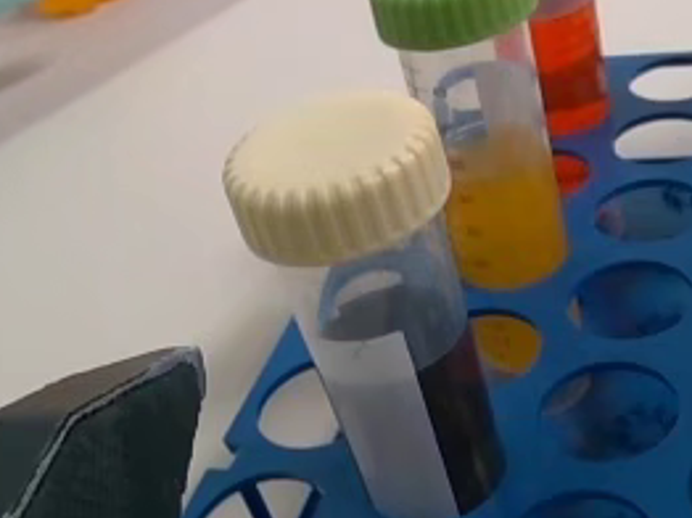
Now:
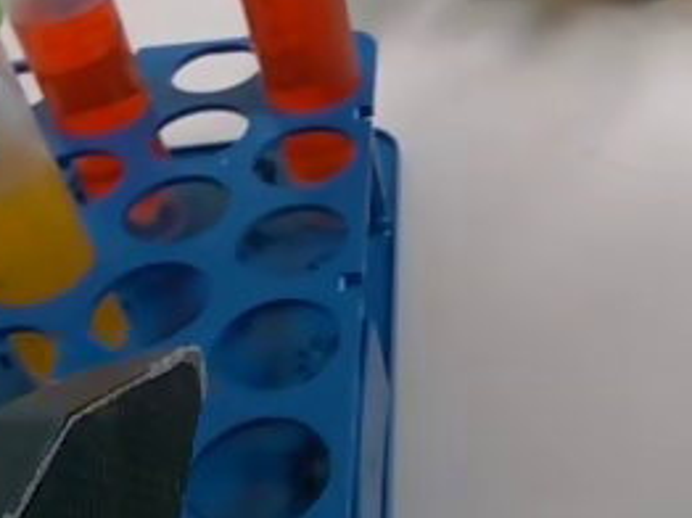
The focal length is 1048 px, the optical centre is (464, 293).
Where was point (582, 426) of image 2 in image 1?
out of view
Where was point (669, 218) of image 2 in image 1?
out of view
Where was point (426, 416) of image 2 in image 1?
out of view
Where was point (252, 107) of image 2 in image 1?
out of view
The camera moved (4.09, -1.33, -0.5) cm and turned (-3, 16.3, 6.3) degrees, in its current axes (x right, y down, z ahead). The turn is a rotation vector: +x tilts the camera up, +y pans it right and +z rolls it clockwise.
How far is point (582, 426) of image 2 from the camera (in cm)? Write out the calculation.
In image 1: out of view, so can't triangulate
Depth by eye ≈ 25.2 cm
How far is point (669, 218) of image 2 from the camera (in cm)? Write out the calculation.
In image 1: out of view, so can't triangulate
Depth by eye ≈ 30.8 cm
